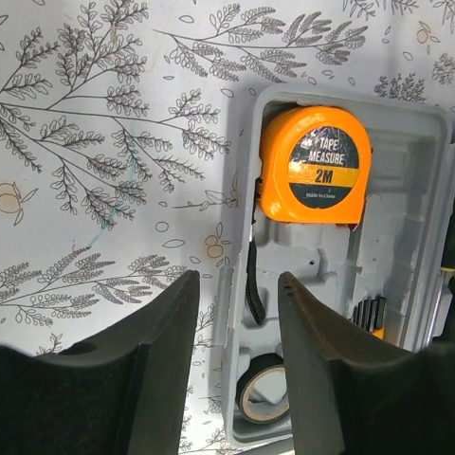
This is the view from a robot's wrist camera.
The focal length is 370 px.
remaining end effector advance to the tape measure @ x=316, y=154?
A. 123mm B. 31mm C. 62mm
=> C
lateral delta fingertips to the tape measure @ x=316, y=154
A. 38mm to the left B. 38mm to the right
=> B
